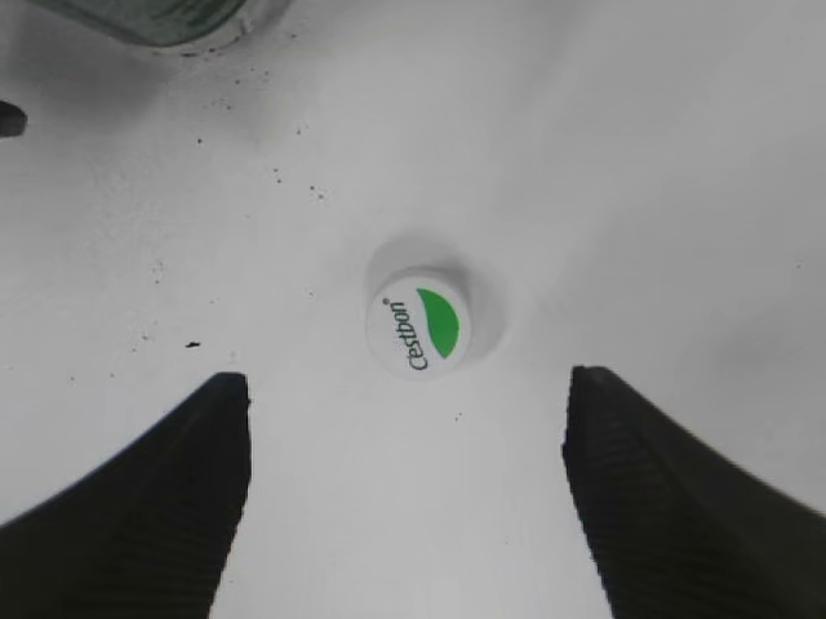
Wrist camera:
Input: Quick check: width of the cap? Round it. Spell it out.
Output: Three centimetres.
